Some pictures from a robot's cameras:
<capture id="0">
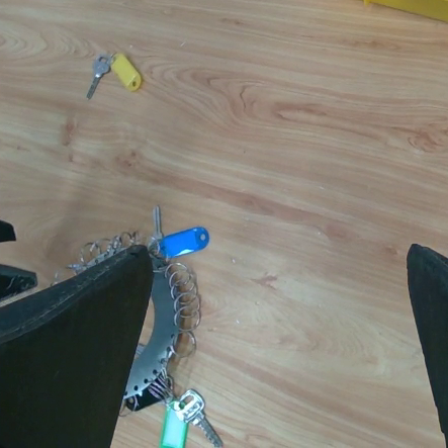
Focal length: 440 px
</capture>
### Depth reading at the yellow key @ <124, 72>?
46.5 cm.

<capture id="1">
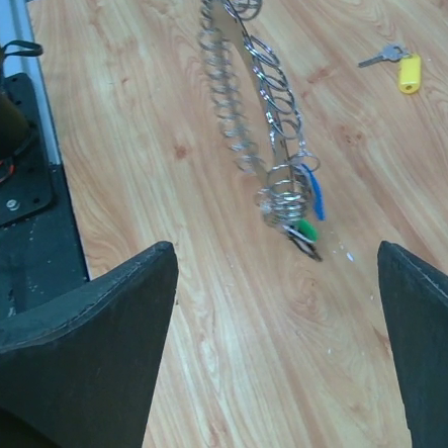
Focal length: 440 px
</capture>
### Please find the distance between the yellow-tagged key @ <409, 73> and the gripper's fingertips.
36.0 cm.

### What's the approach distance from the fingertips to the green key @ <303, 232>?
13.1 cm.

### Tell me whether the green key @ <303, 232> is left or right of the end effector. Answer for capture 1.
Right.

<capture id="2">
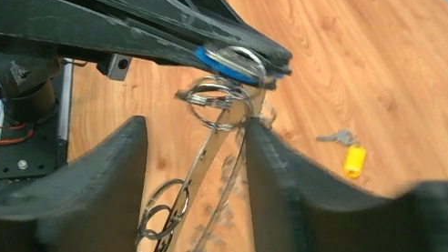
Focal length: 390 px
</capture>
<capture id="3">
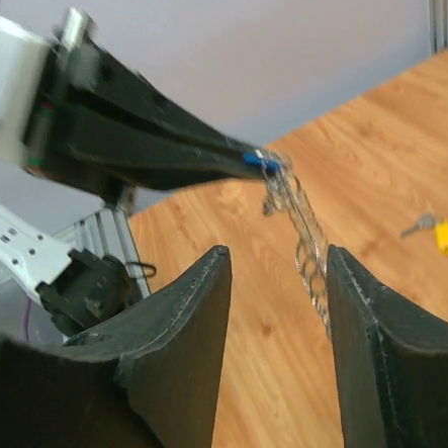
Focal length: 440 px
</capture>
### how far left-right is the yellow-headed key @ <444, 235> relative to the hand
Right: 21.1 cm.

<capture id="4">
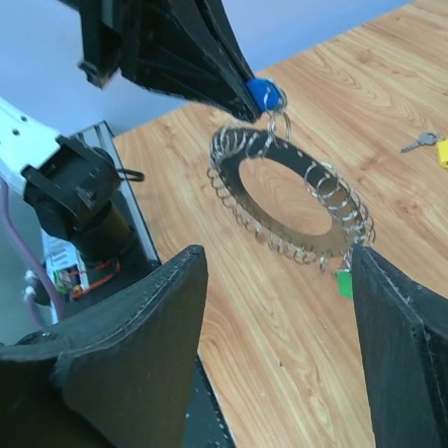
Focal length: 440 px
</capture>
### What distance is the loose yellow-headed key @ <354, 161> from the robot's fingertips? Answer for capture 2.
42.0 cm.

